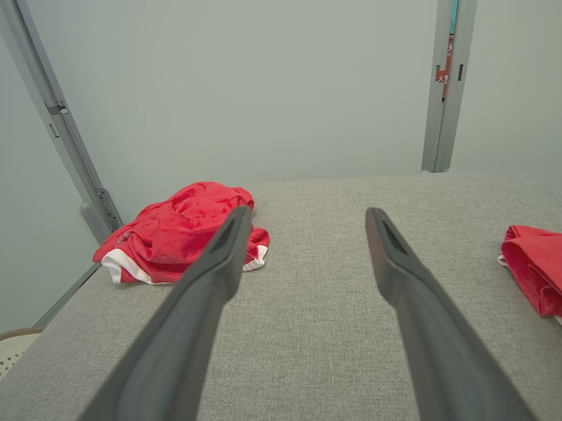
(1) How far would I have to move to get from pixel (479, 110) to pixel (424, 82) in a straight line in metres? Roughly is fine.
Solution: approximately 0.16 m
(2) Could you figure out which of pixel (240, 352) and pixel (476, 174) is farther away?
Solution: pixel (476, 174)
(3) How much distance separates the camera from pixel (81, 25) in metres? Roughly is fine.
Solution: approximately 0.67 m
